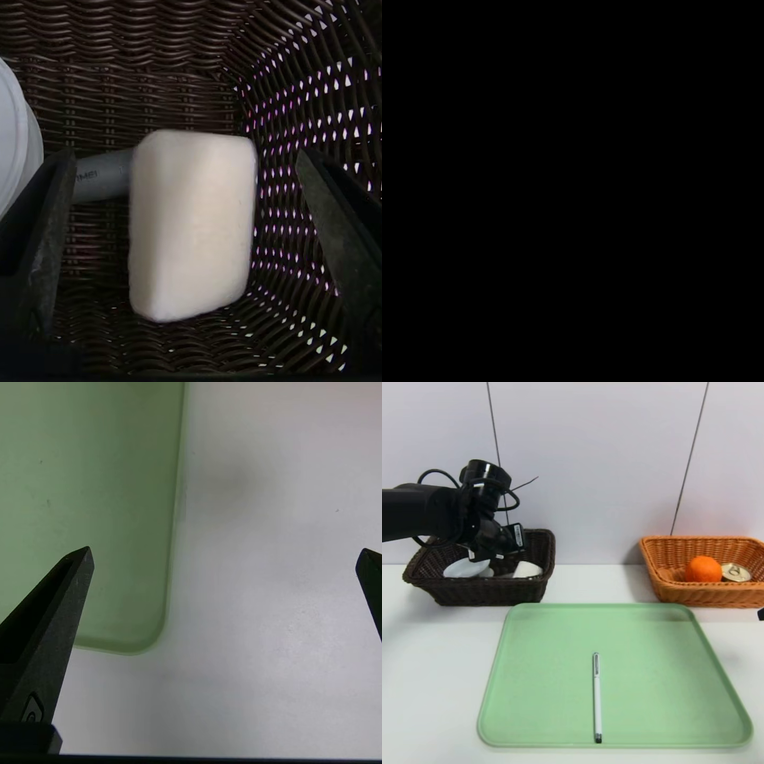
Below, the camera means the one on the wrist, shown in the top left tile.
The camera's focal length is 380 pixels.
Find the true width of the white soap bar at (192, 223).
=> Approx. 61 mm.
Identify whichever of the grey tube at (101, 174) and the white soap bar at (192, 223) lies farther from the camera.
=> The grey tube.
